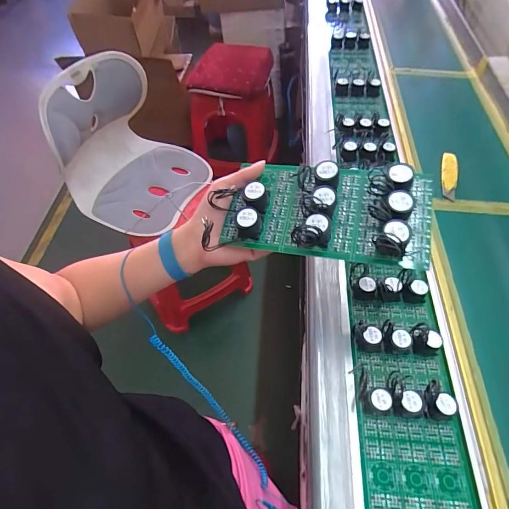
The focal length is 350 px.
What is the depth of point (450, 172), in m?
0.549
